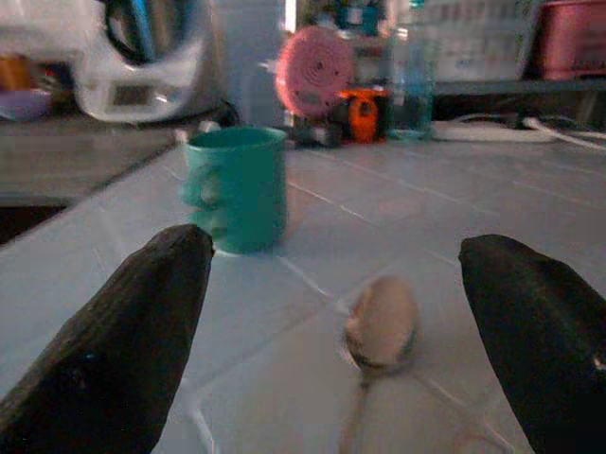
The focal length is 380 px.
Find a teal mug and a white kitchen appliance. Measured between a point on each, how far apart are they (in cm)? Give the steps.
Teal mug: at (237, 186), depth ≈ 26.8 cm
White kitchen appliance: at (167, 84), depth ≈ 80.8 cm
Gap across the image ≈ 35.9 cm
Depth gap = 80.8 − 26.8 = 54.0 cm
Straight-line distance = √(gap across the image² + depth gap²) = √(35.9² + 54.0²) = 64.8 cm
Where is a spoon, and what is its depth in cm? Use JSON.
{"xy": [382, 325], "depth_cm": 21.7}
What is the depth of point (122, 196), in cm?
45.0
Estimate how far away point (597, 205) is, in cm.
38.9
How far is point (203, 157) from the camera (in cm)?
26.3
